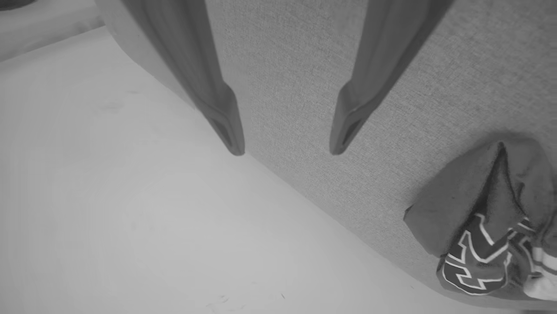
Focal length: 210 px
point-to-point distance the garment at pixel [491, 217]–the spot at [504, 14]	14.2 centimetres
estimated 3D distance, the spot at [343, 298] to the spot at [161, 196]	55.7 centimetres
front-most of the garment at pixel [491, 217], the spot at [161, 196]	the garment at pixel [491, 217]
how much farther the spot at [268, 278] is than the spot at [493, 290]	35.3 centimetres
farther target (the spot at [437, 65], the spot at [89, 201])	the spot at [89, 201]
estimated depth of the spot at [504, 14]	12.4 centimetres
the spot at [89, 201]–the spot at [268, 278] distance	53.5 centimetres
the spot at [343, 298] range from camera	52.9 centimetres
